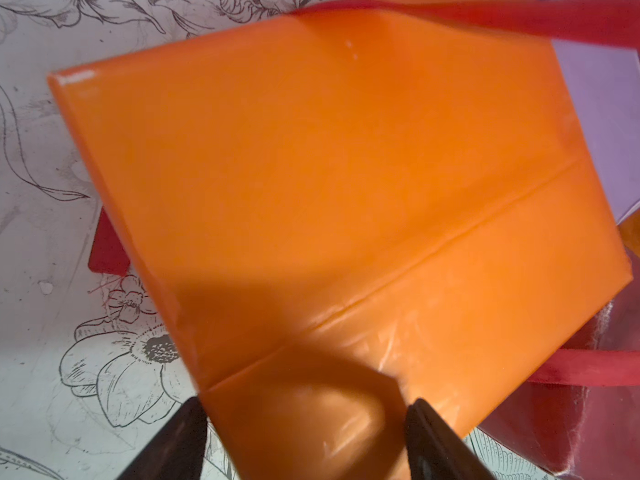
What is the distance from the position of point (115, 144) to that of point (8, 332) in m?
0.142

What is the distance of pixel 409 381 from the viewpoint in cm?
9.5

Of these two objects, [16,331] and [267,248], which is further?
[16,331]

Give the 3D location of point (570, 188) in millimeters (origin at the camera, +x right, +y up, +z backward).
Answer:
(102, 20, -130)

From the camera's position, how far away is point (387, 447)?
0.298 feet

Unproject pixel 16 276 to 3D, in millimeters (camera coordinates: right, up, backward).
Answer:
(-152, -17, -146)

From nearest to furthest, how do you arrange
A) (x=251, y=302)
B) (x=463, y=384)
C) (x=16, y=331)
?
(x=251, y=302)
(x=463, y=384)
(x=16, y=331)

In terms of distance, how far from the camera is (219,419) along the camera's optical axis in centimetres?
7.7

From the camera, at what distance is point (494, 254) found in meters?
0.111

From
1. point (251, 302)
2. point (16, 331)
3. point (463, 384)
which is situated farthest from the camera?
point (16, 331)

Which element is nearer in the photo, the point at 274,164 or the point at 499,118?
the point at 274,164

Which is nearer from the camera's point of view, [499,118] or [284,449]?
[284,449]

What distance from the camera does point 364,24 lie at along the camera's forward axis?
0.320 ft

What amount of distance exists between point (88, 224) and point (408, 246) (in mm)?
163

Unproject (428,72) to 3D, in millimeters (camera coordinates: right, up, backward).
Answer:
(36, 53, -106)

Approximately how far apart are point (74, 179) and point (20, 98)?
0.046 meters

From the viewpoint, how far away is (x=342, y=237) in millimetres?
90

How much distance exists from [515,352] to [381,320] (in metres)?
0.056

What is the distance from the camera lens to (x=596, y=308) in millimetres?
132

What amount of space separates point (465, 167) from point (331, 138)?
0.051 m

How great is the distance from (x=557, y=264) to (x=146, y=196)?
145mm

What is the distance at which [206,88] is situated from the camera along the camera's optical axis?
7.9 centimetres

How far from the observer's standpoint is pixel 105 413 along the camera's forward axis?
0.512ft
